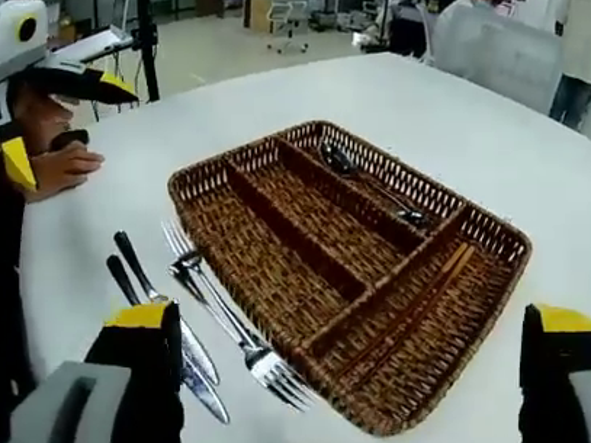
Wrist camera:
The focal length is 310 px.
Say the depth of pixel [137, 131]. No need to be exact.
535 millimeters
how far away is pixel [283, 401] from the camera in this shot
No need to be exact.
218 millimeters
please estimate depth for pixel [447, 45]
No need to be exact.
828 millimeters
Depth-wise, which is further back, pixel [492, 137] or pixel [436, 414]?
pixel [492, 137]
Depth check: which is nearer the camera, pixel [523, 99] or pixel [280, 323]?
pixel [280, 323]
